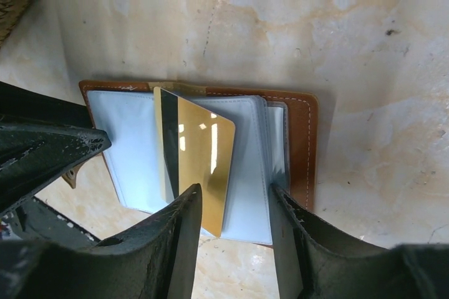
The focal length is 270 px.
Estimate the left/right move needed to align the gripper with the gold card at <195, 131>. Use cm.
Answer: Looks like 2.2 cm to the left.
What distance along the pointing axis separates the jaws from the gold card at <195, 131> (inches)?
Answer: 0.9 in forward.
